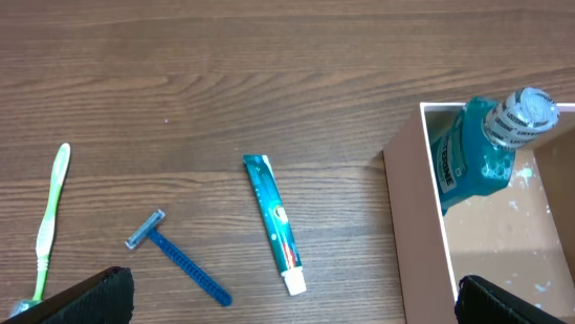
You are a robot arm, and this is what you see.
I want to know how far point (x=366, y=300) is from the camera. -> About 326 millimeters
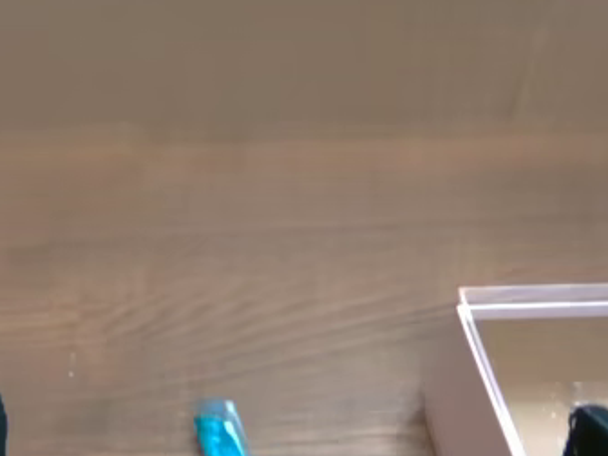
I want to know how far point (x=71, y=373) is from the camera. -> About 408 millimeters
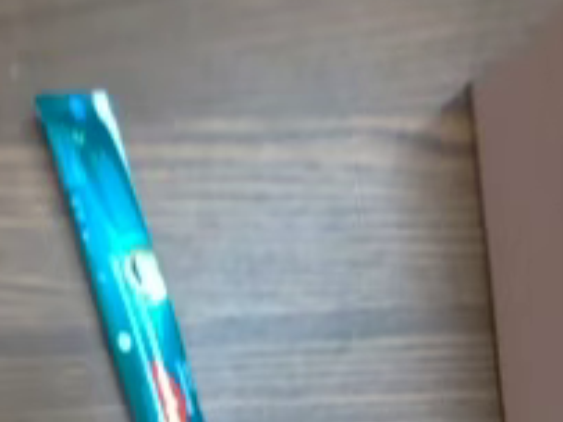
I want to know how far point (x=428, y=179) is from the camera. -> About 342 millimeters
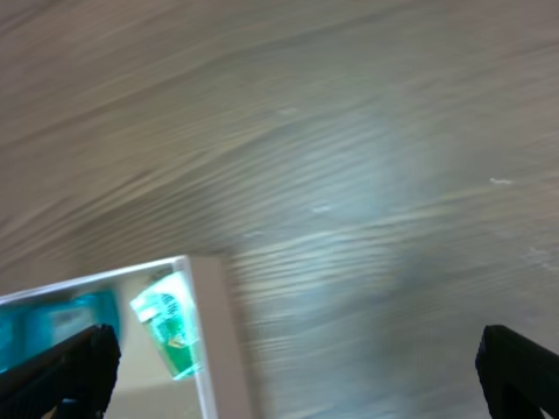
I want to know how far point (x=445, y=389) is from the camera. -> About 341 millimeters
